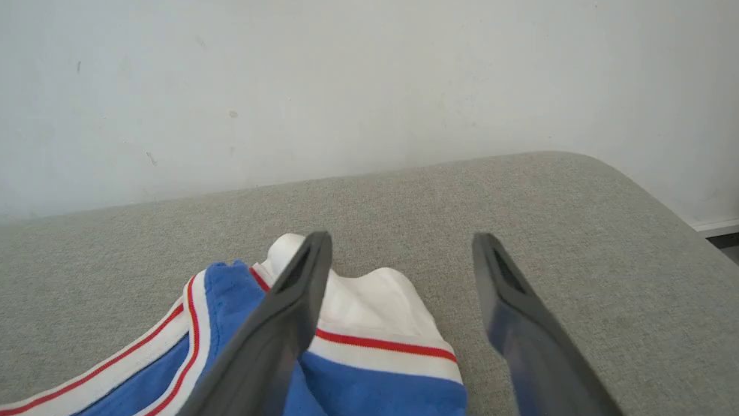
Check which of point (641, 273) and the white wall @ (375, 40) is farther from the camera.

The white wall @ (375, 40).

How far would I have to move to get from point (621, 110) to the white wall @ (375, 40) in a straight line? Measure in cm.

36.4 centimetres.

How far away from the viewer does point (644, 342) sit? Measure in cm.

21.0 centimetres.

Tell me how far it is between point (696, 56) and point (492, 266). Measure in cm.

58.7 centimetres.

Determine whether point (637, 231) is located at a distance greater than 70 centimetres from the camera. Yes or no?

No.

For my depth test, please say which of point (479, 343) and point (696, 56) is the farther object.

Point (696, 56).

